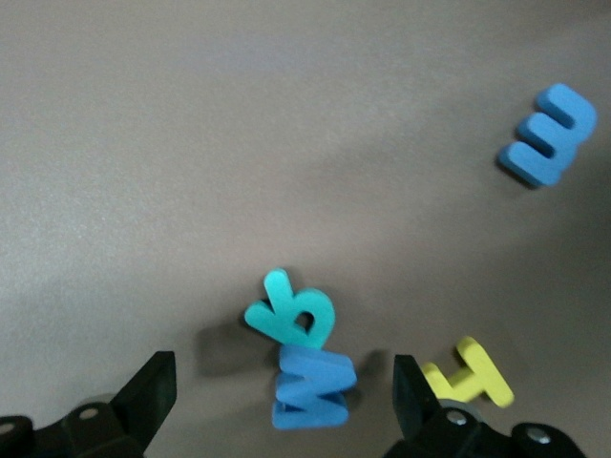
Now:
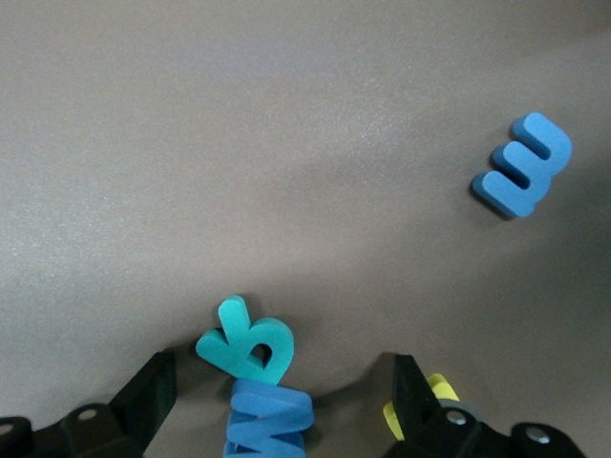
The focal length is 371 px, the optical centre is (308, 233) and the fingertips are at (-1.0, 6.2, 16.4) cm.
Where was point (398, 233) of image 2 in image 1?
[428, 205]
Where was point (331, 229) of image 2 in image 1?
[365, 203]
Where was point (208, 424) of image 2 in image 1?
[257, 386]
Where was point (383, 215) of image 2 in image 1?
[413, 188]
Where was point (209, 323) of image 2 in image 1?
[255, 295]
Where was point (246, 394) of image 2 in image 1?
[292, 358]
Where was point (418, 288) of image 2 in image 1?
[449, 257]
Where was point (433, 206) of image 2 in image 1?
[461, 179]
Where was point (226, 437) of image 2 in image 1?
[275, 398]
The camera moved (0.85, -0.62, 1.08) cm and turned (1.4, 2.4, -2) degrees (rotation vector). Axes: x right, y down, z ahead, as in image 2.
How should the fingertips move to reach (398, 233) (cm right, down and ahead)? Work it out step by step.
Match in image 1: (428, 205)
Lens distortion: small
Corrected for the turn = (428, 205) rotated by (-1.4, -2.4, 2) degrees = (412, 218)
Parallax in y = 218 - 233 = -15 px
Pixels from centre = 218 - 233 = -15 px
Depth = (focal length * move down - pixels from centre * move ahead) / parallax = (371 * (-0.62) - (-15) * 1.08) / (-15) = (-230.02 - (-16.2)) / (-15) = -213.82 / (-15) = 14.3 cm
Right of the camera = (x - centre x) * depth / focal length = (398 - 308) * 14.3 / 371 = 3.5 cm
Down from the camera = (y - centre y) * depth / focal length = (233 - 233) * 14.3 / 371 = 0.0 cm
From the fingertips = (right, down, depth) - fingertips = (3.5, 0.0, 14.3) - (-1.0, 6.2, 16.4) = (4.5, -6.2, -2.1) cm
Would closing now pinch that exact spot? no
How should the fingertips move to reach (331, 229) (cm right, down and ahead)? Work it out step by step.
Match in image 1: (365, 203)
Lens distortion: small
Corrected for the turn = (365, 203) rotated by (-1.4, -2.4, 2) degrees = (350, 214)
Parallax in x = 350 - 331 = 19 px
Pixels from centre = 350 - 308 = 42 px
Depth = (focal length * move right - pixels from centre * move ahead) / parallax = (371 * 0.85 - 42 * 1.08) / 19 = (315.35 - 45.36) / 19 = 269.99 / 19 = 14.2 cm
Right of the camera = (x - centre x) * depth / focal length = (331 - 308) * 14.2 / 371 = 0.9 cm
Down from the camera = (y - centre y) * depth / focal length = (229 - 233) * 14.2 / 371 = -0.2 cm
From the fingertips = (right, down, depth) - fingertips = (0.9, -0.2, 14.2) - (-1.0, 6.2, 16.4) = (1.9, -6.4, -2.2) cm
Would closing now pinch that exact spot? no
